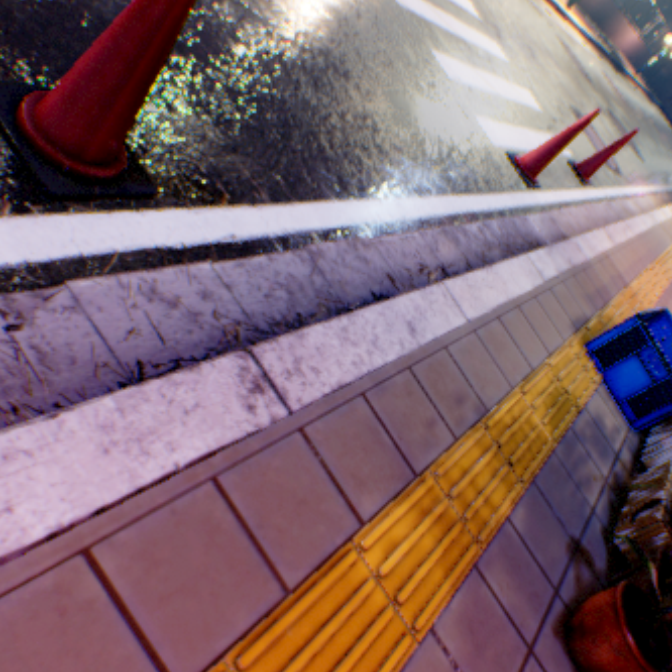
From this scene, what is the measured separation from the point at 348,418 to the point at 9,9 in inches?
68.1

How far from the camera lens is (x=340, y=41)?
440 centimetres

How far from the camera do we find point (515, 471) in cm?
252

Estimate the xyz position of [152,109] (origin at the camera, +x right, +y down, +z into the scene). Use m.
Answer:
(-0.65, -0.82, 2.58)

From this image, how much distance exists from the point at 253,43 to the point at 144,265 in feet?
6.14

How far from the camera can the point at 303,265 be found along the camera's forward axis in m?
2.67

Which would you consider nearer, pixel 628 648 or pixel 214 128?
pixel 628 648

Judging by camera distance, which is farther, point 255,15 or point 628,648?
point 255,15

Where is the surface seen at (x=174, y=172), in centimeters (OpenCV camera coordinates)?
(-55, -57, 246)

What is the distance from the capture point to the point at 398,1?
19.9ft

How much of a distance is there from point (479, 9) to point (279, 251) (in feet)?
26.1

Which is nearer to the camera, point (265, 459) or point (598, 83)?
point (265, 459)

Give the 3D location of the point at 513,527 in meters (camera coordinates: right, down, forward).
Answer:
(0.67, 0.72, 2.29)

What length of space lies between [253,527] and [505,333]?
2016mm

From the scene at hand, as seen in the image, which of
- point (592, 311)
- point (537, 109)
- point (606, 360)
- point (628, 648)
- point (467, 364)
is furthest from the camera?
point (537, 109)

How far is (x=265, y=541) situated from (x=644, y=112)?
96.7 feet

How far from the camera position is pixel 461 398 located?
254cm

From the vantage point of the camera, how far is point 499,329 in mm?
3172

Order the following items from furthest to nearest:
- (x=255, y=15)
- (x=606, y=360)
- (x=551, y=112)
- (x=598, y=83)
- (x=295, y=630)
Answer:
1. (x=598, y=83)
2. (x=551, y=112)
3. (x=606, y=360)
4. (x=255, y=15)
5. (x=295, y=630)

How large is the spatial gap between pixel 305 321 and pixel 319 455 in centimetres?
74

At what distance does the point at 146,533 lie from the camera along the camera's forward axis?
1.37 meters

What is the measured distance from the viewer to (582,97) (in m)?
12.6

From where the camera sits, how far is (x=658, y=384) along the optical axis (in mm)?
3662
